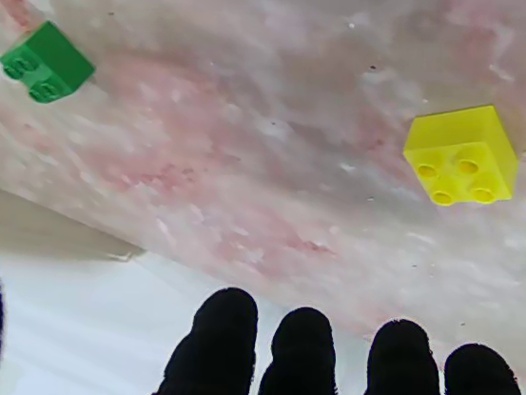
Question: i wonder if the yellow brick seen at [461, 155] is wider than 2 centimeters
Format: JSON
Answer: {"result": true}

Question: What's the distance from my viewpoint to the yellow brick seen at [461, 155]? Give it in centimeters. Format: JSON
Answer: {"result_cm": 19.4}

